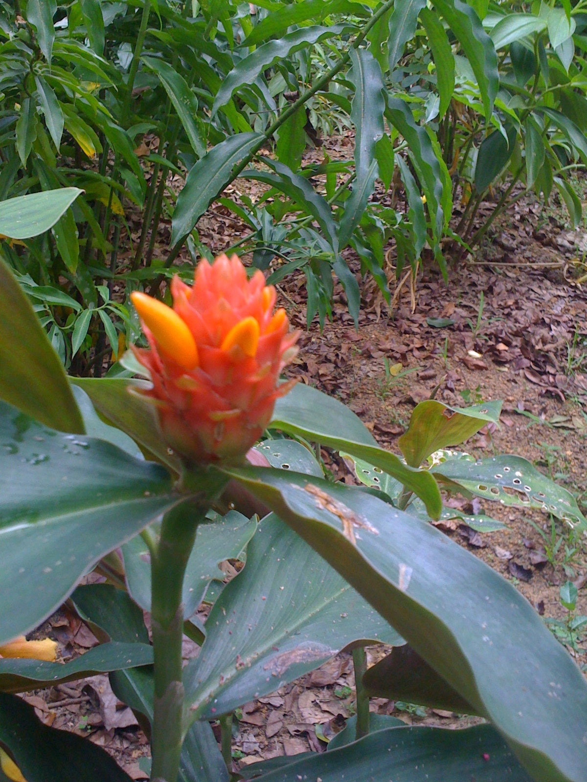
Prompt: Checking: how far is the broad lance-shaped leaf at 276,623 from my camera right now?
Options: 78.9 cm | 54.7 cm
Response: 54.7 cm

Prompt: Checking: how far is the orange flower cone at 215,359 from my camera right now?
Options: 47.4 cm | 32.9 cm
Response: 32.9 cm

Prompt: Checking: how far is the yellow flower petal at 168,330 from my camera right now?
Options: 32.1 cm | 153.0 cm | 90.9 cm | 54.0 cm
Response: 32.1 cm

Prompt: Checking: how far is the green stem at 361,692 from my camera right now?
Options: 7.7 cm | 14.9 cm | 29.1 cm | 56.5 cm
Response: 56.5 cm

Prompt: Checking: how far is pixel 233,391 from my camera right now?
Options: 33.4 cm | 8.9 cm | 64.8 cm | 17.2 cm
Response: 33.4 cm

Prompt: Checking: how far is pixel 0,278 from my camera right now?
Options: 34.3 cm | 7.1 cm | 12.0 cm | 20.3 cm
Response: 34.3 cm

